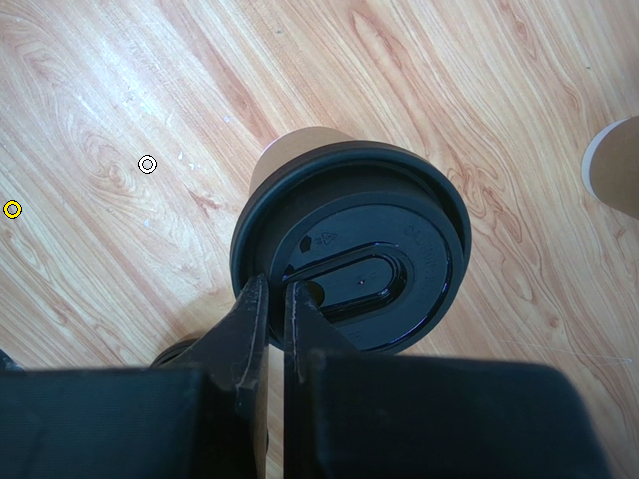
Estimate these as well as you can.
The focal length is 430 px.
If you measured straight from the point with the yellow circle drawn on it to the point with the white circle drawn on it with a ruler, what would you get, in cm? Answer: About 10.4 cm.
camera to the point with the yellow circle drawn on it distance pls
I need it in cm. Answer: About 28.2 cm.
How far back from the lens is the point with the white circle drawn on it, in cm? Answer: About 28.7 cm.
